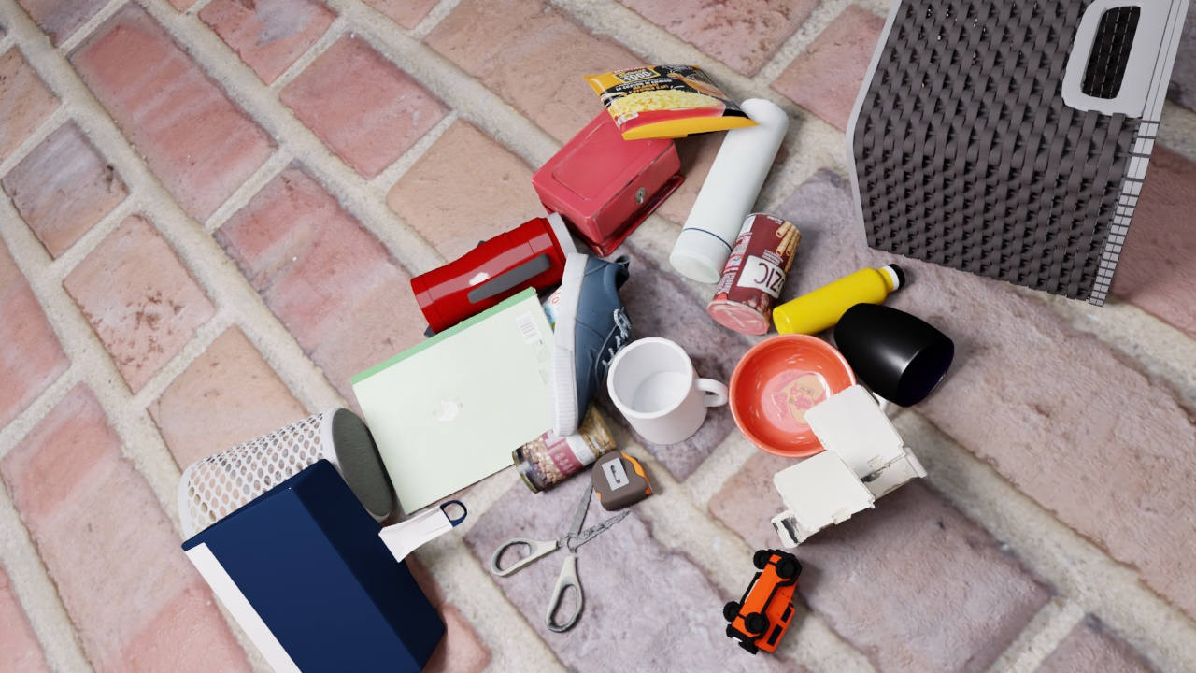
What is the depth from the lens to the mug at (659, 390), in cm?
92.7
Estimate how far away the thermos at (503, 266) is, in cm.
104.4
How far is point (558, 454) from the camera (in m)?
0.928
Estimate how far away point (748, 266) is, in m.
0.932
